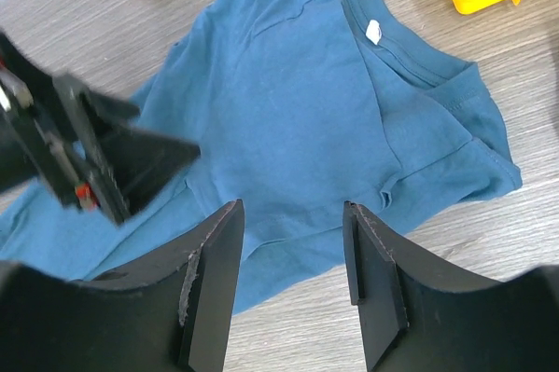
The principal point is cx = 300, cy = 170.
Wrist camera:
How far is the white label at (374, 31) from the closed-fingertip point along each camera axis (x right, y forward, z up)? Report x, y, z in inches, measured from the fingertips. 2.6, 6.1, 5.3
